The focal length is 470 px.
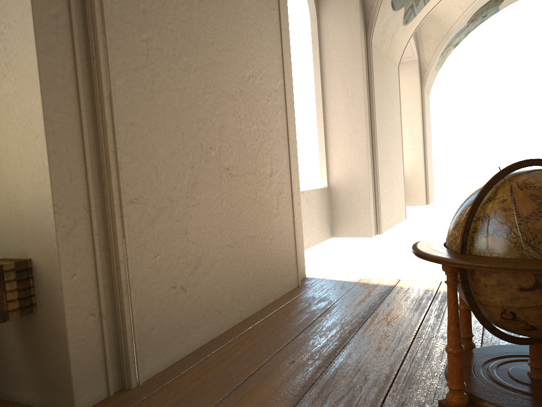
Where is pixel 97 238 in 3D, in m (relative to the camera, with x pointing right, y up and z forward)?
(-1.20, -0.17, 3.23)

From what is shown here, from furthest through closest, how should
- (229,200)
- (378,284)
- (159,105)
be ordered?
(378,284)
(229,200)
(159,105)

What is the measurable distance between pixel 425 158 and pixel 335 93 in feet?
27.7

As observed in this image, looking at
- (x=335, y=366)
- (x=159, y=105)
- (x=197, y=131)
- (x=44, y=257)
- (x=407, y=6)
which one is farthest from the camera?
(x=407, y=6)

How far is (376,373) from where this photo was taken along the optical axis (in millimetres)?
3338

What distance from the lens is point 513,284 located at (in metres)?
2.24

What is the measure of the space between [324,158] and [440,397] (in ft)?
25.3

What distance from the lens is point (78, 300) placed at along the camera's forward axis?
3087mm

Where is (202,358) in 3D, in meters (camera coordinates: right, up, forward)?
(-0.56, -1.20, 3.87)

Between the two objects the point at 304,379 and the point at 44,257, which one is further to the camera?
the point at 304,379

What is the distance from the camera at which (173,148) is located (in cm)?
389

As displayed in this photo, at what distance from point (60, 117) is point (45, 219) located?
66 centimetres

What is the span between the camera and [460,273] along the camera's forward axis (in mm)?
2398

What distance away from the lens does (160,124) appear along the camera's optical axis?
12.3 ft

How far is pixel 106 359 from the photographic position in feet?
10.7

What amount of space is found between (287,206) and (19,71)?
356 centimetres

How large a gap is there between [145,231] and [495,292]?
7.94 feet

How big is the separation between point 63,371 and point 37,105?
170 cm

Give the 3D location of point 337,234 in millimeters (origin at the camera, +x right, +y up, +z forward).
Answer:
(1474, -479, 10416)

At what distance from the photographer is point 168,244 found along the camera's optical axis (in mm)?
3793

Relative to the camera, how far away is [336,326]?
4436 mm

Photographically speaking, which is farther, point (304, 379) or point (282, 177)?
point (282, 177)

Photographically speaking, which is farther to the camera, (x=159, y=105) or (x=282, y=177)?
(x=282, y=177)
